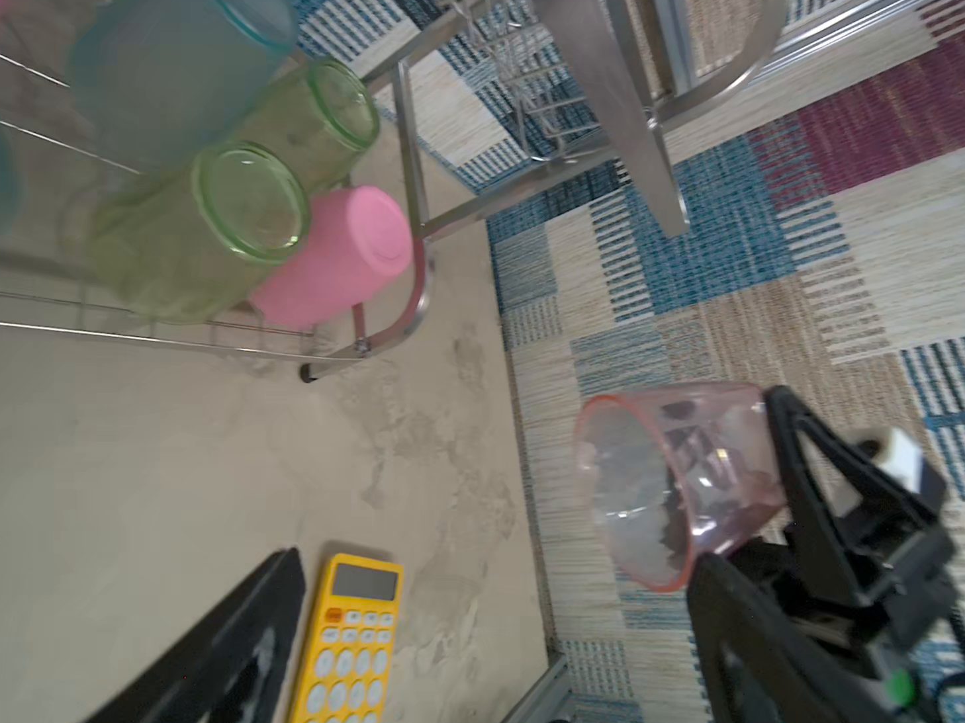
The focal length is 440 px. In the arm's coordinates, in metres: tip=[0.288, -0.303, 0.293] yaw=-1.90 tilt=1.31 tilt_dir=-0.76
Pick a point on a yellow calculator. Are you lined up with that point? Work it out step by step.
Yellow calculator: at (341, 686)
Going straight down, the gripper lands at: (7, 625)
Error right in the picture ~ 0.207 m
Error up in the picture ~ -0.030 m
Picture right, in the arm's axes = (cos(yaw), sin(yaw)) = (cos(-1.90), sin(-1.90)) = (-0.323, -0.946)
Picture up, in the arm's axes = (-sin(yaw), cos(yaw)) = (0.946, -0.323)
Move = error right * picture right + error up * picture up = 0.207 * (-0.323, -0.946) + (-0.030) * (0.946, -0.323) = (-0.095, -0.186) m
New position = tip + move = (0.288, -0.303) + (-0.095, -0.186) = (0.193, -0.489) m
Length of the move = sqrt((-0.095)**2 + (-0.186)**2) = 0.209 m
Lined up (within 0.02 m)? 0.209 >= 0.02, so no
